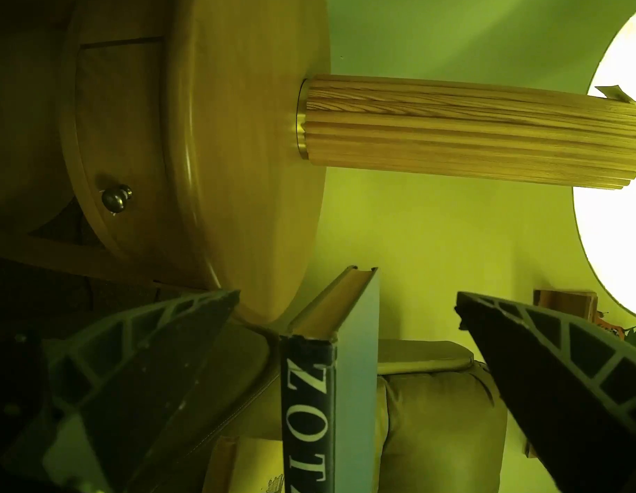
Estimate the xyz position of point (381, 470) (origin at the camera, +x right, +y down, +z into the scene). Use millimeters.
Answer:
(129, 481, 707)

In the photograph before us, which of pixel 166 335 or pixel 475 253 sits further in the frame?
pixel 475 253

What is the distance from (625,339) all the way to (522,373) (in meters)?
1.32

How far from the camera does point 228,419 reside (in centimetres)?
36.9

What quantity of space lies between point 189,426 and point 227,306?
29.3 centimetres

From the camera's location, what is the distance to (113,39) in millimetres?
205

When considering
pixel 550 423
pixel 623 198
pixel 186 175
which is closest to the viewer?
pixel 550 423

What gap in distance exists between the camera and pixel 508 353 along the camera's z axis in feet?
0.26

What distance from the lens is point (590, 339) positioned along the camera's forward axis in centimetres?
6.7

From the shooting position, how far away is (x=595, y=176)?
35.0cm

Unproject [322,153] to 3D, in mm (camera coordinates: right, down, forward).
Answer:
(4, -114, 411)

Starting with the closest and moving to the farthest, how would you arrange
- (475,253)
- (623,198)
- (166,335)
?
(166,335)
(623,198)
(475,253)

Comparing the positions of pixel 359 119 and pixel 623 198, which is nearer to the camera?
pixel 359 119

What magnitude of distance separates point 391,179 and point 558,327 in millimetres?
1213

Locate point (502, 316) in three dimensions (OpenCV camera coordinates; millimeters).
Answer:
(46, 19, 82)

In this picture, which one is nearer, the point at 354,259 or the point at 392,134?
the point at 392,134

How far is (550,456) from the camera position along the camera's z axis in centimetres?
6.4

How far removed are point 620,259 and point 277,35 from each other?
633 mm

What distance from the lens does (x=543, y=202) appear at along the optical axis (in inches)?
44.96

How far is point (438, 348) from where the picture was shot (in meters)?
0.84

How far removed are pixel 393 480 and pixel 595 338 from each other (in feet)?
2.57

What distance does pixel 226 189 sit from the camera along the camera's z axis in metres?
0.24

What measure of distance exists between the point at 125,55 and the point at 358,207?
3.541 feet
